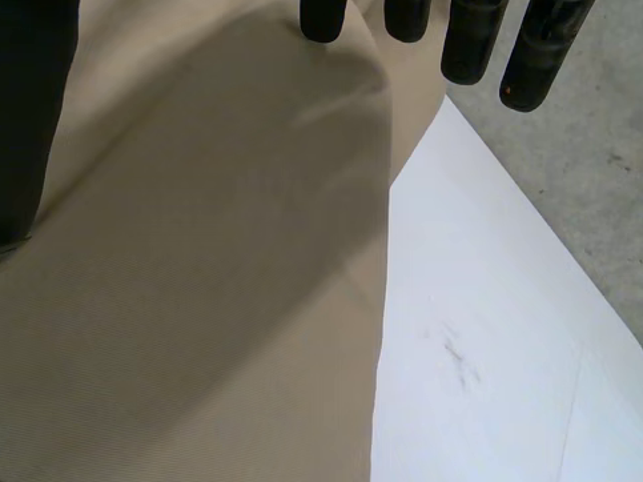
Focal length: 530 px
[request] What's the as-the-crow-flies distance from the point at [483, 85] to the point at [615, 290], in inches? Format: JSON
[reply] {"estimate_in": 12.0}
[request] distance from the point at [497, 248] to the point at [634, 448], in inches? Format: JSON
[reply] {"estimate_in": 8.4}
[request] Could you estimate how far the point at [615, 290] is from the camera, in inches? Format: JSON
[reply] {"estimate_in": 26.3}
[request] So which is further, the point at [634, 448] or the point at [551, 139]? Format: JSON
[reply] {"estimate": "point at [551, 139]"}
[request] Tell me the distance from the viewpoint to the point at [483, 85]. (Unit: inches) Format: JSON
[reply] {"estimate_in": 26.1}
[request] How far off is the point at [558, 460] from the point at [551, 139], in inches? Format: JSON
[reply] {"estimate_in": 15.8}
[request] quick check: the point at [558, 460] or the point at [605, 444] closer to cam? Format: JSON
[reply] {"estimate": "point at [558, 460]"}
[request] The point at [497, 248] is how far from the camera, in inches? Format: JSON
[reply] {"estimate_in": 20.1}
